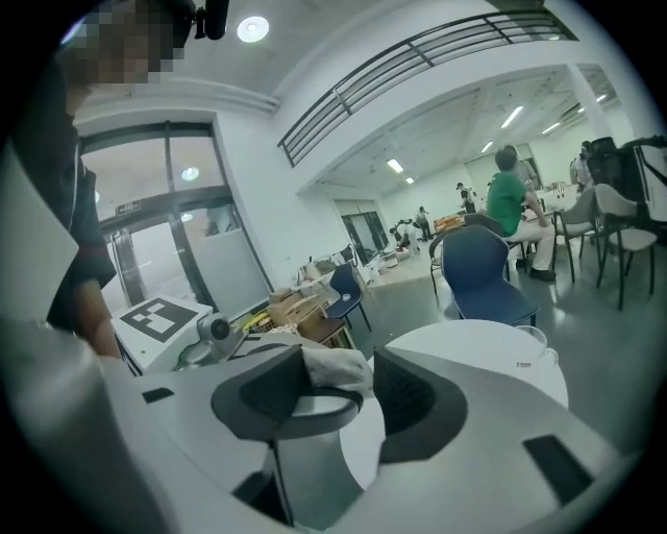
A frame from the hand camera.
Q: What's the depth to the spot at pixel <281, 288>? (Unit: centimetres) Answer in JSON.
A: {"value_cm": 238}
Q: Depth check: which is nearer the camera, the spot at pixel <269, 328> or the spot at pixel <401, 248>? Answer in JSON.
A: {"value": "spot at pixel <269, 328>"}
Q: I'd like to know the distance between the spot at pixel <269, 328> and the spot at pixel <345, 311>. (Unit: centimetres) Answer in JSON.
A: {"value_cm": 118}
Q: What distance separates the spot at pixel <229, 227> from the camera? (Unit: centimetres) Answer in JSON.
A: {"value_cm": 237}
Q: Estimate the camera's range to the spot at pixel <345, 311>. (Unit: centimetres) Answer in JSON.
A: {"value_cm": 163}
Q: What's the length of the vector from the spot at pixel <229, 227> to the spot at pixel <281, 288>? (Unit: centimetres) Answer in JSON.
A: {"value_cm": 142}
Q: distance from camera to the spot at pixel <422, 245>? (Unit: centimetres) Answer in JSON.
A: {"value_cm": 498}
